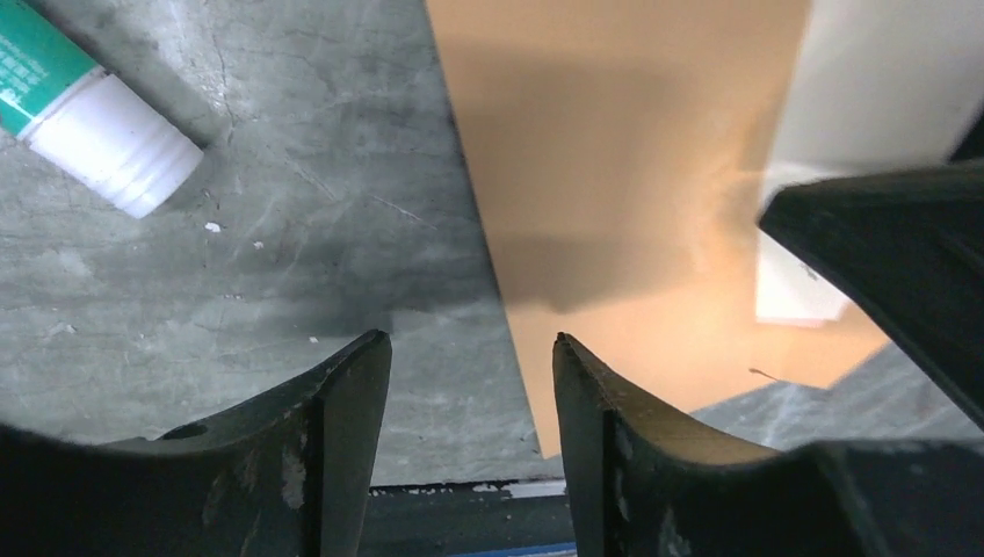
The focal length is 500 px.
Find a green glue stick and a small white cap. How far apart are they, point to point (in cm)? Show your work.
Green glue stick: pixel (73, 110), depth ≈ 8.7 cm
Small white cap: pixel (100, 134), depth ≈ 9.0 cm
Gap across the image ≈ 0.4 cm
Depth gap = 9.0 - 8.7 = 0.3 cm
Distance = √(gap across the image² + depth gap²) = √(0.4² + 0.3²) = 0.5 cm
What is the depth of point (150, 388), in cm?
15.0
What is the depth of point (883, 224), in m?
0.104
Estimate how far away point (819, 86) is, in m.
0.135
